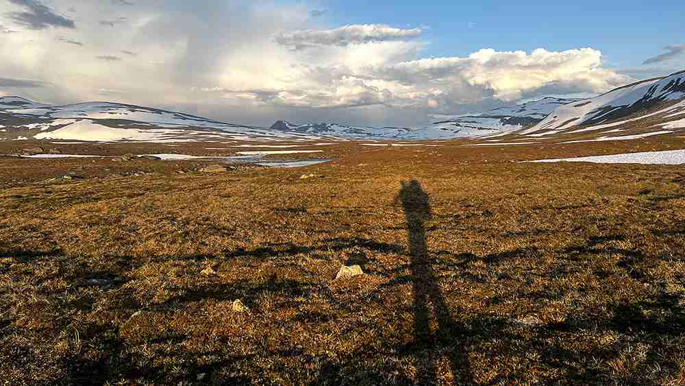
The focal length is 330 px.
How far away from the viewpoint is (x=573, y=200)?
999 inches

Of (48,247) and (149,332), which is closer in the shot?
(149,332)

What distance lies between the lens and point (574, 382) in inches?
274

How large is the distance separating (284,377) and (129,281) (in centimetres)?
928

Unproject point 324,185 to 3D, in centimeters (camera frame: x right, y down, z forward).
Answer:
(-212, -88, 3881)

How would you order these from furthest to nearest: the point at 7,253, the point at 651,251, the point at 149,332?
the point at 7,253
the point at 651,251
the point at 149,332

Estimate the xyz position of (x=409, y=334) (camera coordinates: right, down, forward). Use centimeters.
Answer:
(186, 396, 925)

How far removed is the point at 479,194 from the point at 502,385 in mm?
25354

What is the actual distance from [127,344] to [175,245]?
929 centimetres

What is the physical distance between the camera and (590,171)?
4147 cm

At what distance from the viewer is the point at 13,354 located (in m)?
8.64

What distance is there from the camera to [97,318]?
1044 cm

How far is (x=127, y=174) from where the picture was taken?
198 feet

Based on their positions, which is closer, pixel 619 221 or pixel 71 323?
pixel 71 323

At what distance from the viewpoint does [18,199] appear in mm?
31766

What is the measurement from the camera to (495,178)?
130 feet

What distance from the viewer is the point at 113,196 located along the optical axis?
3334cm

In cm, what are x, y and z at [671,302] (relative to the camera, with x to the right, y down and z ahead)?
(952, 317, 959)

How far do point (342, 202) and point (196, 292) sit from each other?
17.6m

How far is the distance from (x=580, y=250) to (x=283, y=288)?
43.0ft

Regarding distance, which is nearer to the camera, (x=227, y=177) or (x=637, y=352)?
(x=637, y=352)

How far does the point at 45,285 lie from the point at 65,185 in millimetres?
38347

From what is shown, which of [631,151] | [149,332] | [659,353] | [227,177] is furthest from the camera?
[631,151]
